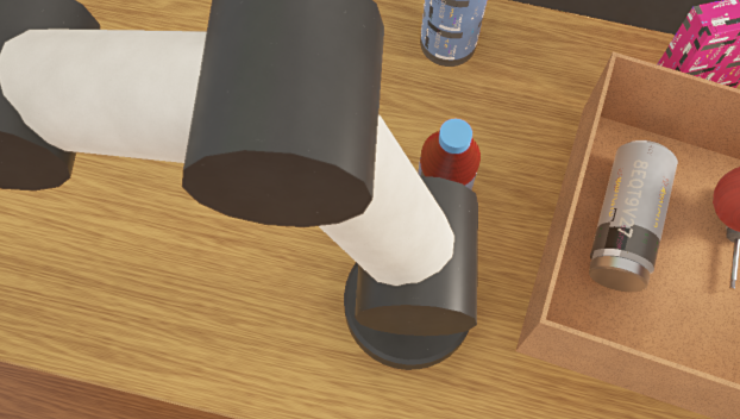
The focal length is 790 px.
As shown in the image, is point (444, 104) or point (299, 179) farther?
point (444, 104)

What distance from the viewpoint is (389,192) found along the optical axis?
50.4 cm

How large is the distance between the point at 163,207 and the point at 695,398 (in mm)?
574

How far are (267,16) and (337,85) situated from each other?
5.1 centimetres

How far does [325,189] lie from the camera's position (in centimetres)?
41.7

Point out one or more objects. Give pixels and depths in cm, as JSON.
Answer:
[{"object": "jar", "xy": [633, 217], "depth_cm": 79.3}, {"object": "box", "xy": [728, 37], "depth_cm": 76.7}]

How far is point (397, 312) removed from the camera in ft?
2.093

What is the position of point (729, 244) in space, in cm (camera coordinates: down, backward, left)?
(3.8, -85.1, -39.1)

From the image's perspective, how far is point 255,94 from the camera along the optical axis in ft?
1.281

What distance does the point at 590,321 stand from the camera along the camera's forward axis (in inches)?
32.18

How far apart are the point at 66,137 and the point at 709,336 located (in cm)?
65.2

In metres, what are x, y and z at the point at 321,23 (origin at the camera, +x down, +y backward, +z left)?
(-0.097, -0.411, 0.025)

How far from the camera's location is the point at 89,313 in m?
0.820

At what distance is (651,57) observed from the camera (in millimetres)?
944

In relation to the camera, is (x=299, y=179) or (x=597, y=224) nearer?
(x=299, y=179)

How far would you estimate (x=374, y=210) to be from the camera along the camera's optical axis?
1.654 ft

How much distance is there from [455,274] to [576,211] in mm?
285
